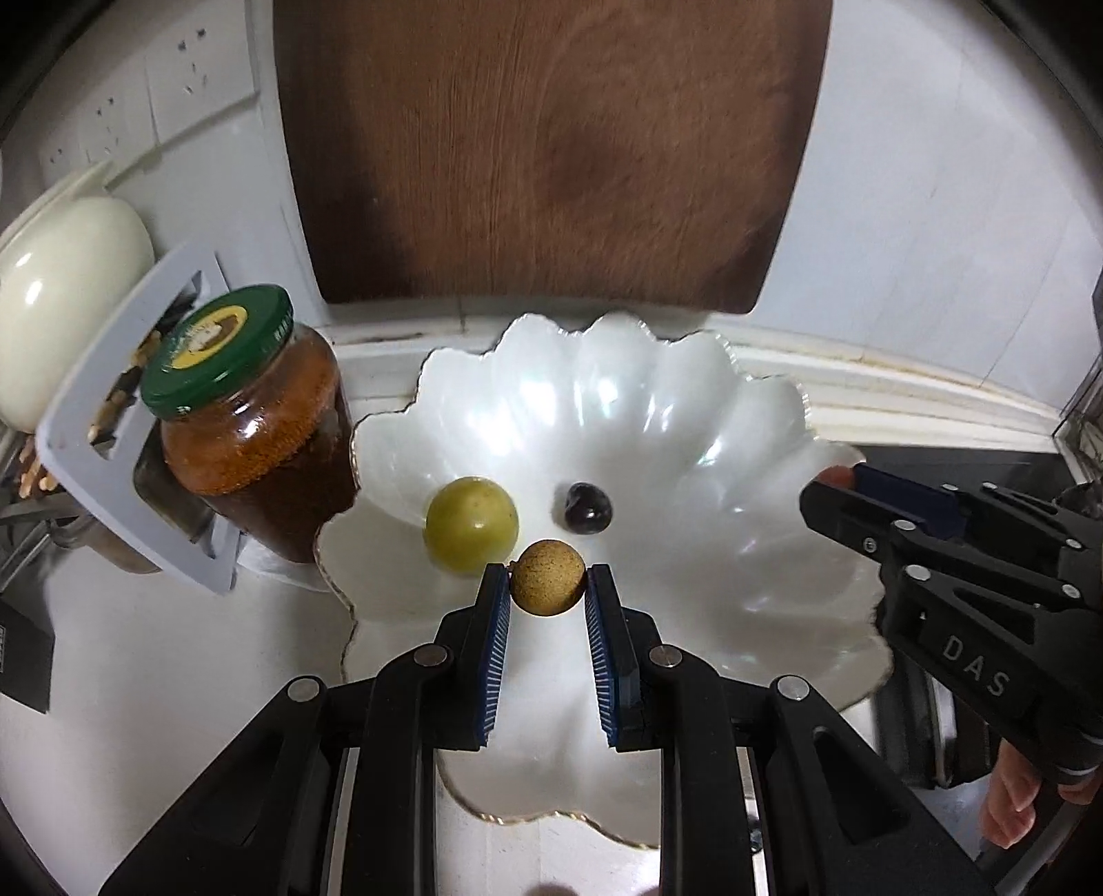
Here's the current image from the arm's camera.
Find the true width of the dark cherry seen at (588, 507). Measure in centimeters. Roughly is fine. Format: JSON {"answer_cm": 3}
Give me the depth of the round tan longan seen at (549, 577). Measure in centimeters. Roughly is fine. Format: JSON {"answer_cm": 11}
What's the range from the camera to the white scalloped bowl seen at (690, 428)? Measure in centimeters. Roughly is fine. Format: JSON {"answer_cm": 27}
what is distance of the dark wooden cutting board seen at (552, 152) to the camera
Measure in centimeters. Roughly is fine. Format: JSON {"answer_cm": 16}
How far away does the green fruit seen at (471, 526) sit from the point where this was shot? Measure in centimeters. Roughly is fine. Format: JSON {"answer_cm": 20}
